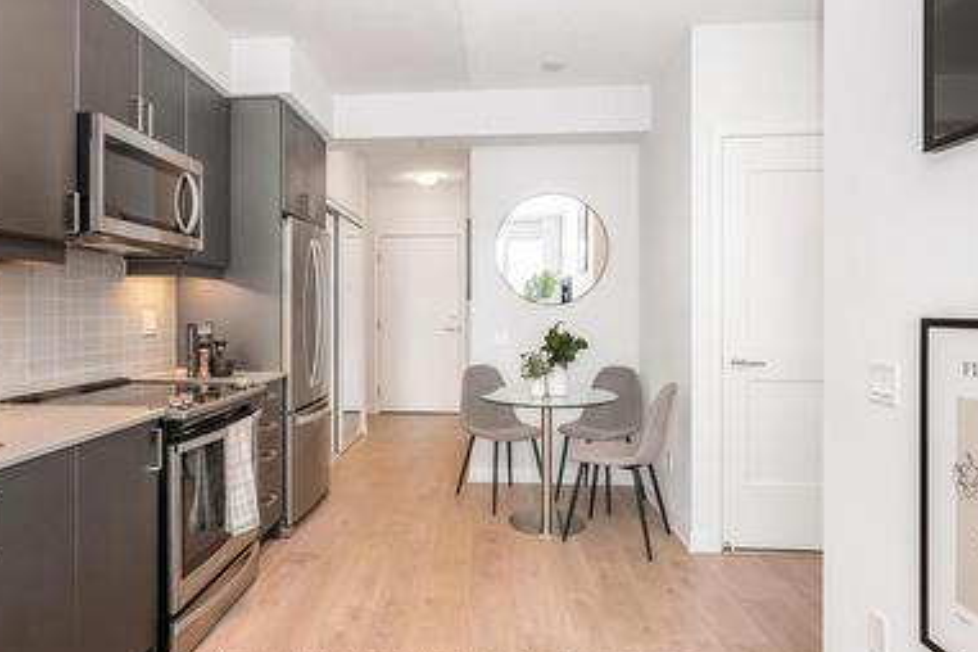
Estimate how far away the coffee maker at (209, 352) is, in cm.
321.1
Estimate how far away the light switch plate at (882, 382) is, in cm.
169.3
